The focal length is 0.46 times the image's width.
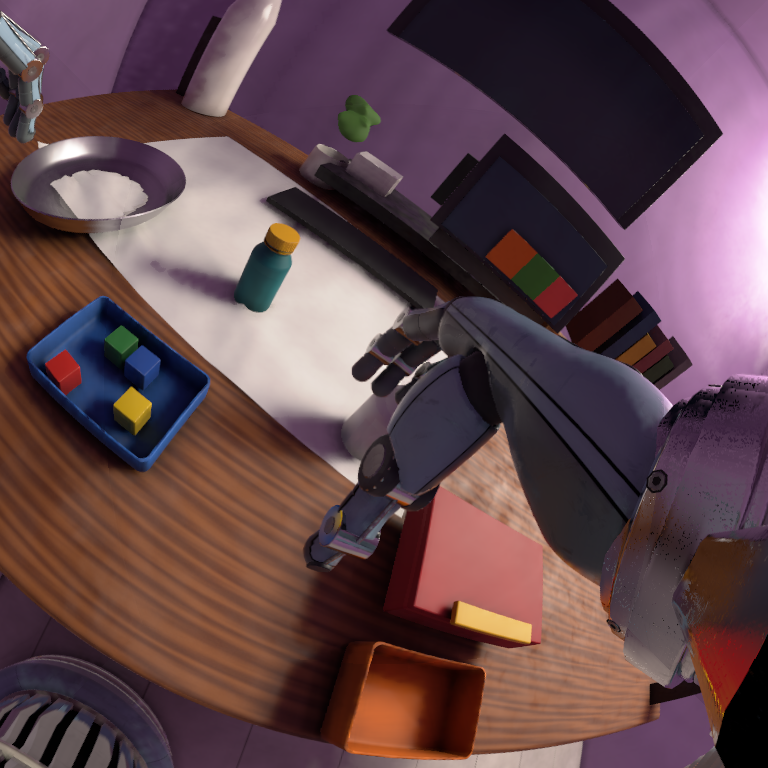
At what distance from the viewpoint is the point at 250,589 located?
267 millimetres

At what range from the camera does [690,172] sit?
0.949 meters

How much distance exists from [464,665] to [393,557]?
149mm

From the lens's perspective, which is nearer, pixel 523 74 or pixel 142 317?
pixel 142 317

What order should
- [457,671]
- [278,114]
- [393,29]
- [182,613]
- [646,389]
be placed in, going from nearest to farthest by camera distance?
[646,389] < [182,613] < [457,671] < [393,29] < [278,114]

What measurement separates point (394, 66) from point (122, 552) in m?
1.668

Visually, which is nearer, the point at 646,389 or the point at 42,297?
the point at 646,389

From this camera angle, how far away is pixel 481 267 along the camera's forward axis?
0.804m

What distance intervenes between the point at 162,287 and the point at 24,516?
0.320 m

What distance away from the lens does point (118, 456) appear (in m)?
0.259

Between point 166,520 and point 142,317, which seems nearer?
point 166,520

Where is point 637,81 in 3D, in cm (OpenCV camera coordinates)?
(64.4, -76.9, 50.2)

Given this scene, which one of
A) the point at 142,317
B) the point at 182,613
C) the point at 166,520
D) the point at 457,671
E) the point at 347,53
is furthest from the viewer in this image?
the point at 347,53

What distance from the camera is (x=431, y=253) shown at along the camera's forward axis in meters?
0.848

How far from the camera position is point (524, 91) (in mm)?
626

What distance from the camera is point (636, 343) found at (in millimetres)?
890

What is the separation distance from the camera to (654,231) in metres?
1.181

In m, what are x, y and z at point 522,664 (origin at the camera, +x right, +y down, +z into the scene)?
(0.194, 0.393, 0.364)

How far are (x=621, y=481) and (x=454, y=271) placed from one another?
88.0 cm

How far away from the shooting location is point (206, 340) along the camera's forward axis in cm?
39.2

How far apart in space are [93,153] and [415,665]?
908mm

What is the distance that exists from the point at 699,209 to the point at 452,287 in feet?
4.451

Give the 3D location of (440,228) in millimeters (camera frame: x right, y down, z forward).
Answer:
(131, -361, 768)
